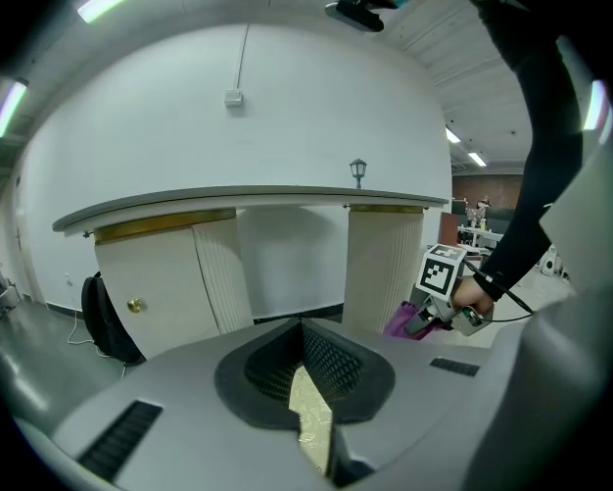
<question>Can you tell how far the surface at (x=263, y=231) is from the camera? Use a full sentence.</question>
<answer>Looking through the camera, the surface at (x=263, y=231) is about 73.2 centimeters away.</answer>
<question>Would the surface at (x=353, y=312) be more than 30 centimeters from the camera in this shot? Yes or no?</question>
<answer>Yes.</answer>
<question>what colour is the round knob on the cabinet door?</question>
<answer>the knob is a shiny gold or brass colour.</answer>
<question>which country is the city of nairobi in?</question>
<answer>nairobi is in kenya.</answer>
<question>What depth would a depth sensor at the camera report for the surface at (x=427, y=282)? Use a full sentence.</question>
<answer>The surface at (x=427, y=282) appears at a camera distance of 21.1 centimeters.</answer>
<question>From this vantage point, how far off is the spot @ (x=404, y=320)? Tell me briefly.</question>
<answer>The camera is separated from the spot @ (x=404, y=320) by 27.1 centimeters.</answer>
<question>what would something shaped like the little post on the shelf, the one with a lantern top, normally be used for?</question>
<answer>a lamp post like that is normally used to give light.</answer>
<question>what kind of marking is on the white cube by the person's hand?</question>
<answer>it has a black and white square marker, a bit like a simple qr code.</answer>
